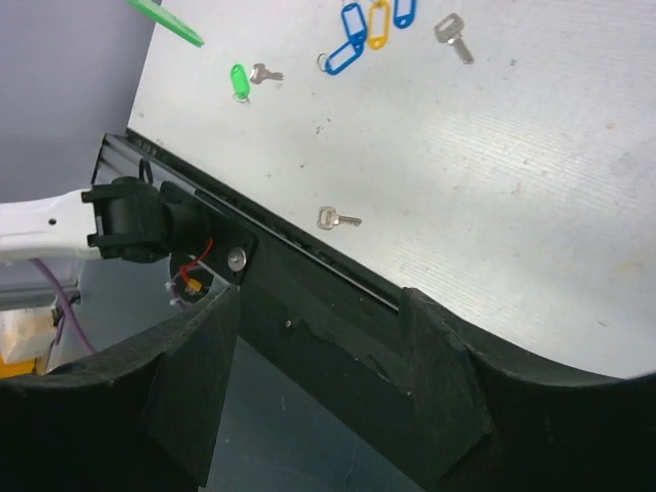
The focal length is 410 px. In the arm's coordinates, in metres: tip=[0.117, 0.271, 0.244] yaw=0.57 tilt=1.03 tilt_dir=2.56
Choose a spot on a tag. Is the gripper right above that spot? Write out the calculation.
Tag: pixel (381, 14)
Going straight down, the gripper lands at: (478, 273)
Gap right in the picture ≈ -0.089 m
Gap up in the picture ≈ 0.259 m
Picture right, in the arm's axes = (cos(yaw), sin(yaw)) = (cos(0.57), sin(0.57)) = (0.842, 0.540)
Picture up, in the arm's axes = (-sin(yaw), cos(yaw)) = (-0.540, 0.842)
Move = gap right · picture right + gap up · picture up = -0.089 · (0.842, 0.540) + 0.259 · (-0.540, 0.842) = (-0.215, 0.170) m
Target = tip + move = (0.117, 0.271) + (-0.215, 0.170) = (-0.098, 0.441) m
Length of the move = √((-0.215)² + 0.170²) = 0.274 m
Lined up (within 0.02 m)? 0.274 ≥ 0.02, so no
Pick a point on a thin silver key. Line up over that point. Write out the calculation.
Thin silver key: pixel (329, 217)
Going straight down, the gripper lands at: (478, 273)
Gap right in the picture ≈ -0.154 m
Gap up in the picture ≈ 0.056 m
Picture right, in the arm's axes = (cos(yaw), sin(yaw)) = (cos(0.57), sin(0.57)) = (0.842, 0.540)
Picture up, in the arm's axes = (-sin(yaw), cos(yaw)) = (-0.540, 0.842)
Move = gap right · picture right + gap up · picture up = -0.154 · (0.842, 0.540) + 0.056 · (-0.540, 0.842) = (-0.160, -0.036) m
Target = tip + move = (0.117, 0.271) + (-0.160, -0.036) = (-0.043, 0.235) m
Length of the move = √((-0.160)² + (-0.036)²) = 0.164 m
Lined up before moving (within 0.02 m)? 0.164 ≥ 0.02, so no
